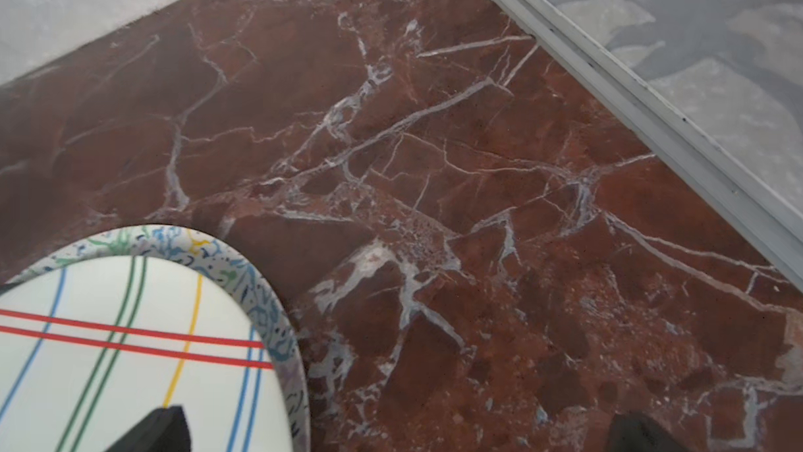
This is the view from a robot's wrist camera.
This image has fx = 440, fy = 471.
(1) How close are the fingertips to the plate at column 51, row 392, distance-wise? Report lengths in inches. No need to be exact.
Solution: 9 in
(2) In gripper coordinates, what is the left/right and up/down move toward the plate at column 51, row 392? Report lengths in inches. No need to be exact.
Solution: left by 7 in, down by 4 in
